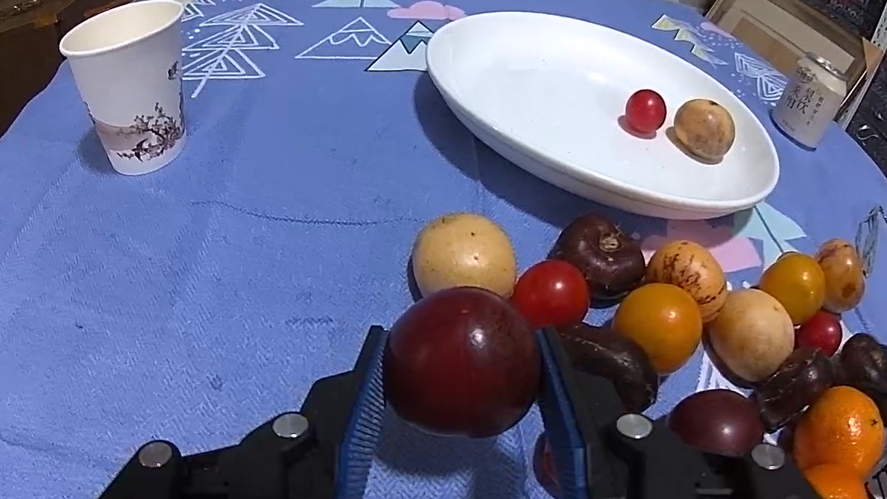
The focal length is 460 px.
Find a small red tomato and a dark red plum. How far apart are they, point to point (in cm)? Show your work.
Small red tomato: pixel (645, 111), depth ≈ 28.2 cm
Dark red plum: pixel (464, 362), depth ≈ 9.6 cm
Difference in the image plane ≈ 16.2 cm
Depth difference = 28.2 − 9.6 = 18.6 cm
Straight-line distance = √(difference in the image plane² + depth difference²) = √(16.2² + 18.6²) = 24.7 cm
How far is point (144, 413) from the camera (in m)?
0.126
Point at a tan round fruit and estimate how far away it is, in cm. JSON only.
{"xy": [704, 130], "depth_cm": 27.2}
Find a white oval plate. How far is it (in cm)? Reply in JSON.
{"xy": [543, 86], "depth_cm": 32.6}
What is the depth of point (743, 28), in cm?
120.6
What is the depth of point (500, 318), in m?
0.103
